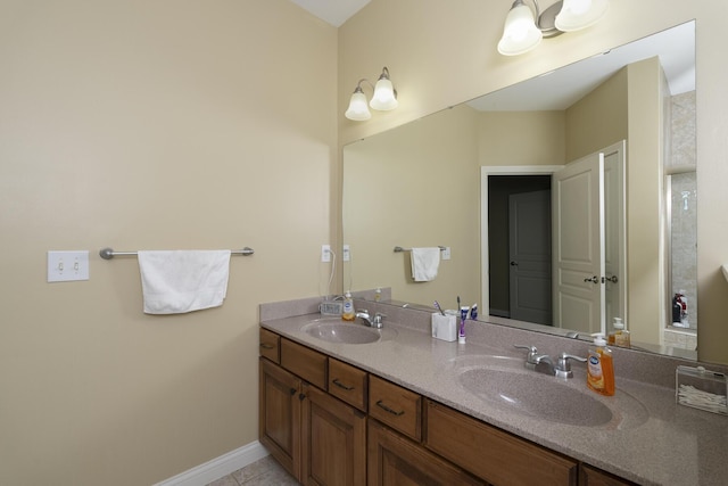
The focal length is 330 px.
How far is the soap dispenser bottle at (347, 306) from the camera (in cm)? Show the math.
Opposite edges: (348, 291), (348, 321)
Real size parallel to the image plane ≈ 17.5 cm
Apparent size = 321 − 291 = 30 px
Distance = focal length × real size ÷ apparent size = 330 × 17.5 ÷ 30 = 192.5 cm
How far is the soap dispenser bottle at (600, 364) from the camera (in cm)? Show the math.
Opposite edges: (600, 333), (601, 394)
Real size parallel to the image plane ≈ 17.9 cm
Apparent size = √((601 − 600)² + (394 − 333)²) = 61 px
Distance = focal length × real size ÷ apparent size = 330 × 17.9 ÷ 61 = 96.8 cm
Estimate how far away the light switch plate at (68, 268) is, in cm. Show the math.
Opposite edges: (47, 266), (89, 266)
Real size parallel to the image plane ≈ 16.9 cm
Apparent size = 89 − 47 = 42 px
Distance = focal length × real size ÷ apparent size = 330 × 16.9 ÷ 42 = 132.8 cm
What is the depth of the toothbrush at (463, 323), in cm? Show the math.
Opposite edges: (464, 306), (460, 343)
Real size parallel to the image plane ≈ 16.3 cm
Apparent size = √((464 − 460)² + (343 − 306)²) = 37 px
Distance = focal length × real size ÷ apparent size = 330 × 16.3 ÷ 37 = 145.4 cm
